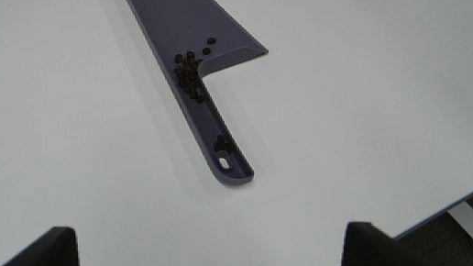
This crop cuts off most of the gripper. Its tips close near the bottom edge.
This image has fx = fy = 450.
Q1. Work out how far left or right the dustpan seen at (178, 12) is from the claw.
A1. Left by 1.1 inches

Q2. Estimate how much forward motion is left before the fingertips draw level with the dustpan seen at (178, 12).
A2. 17.5 inches

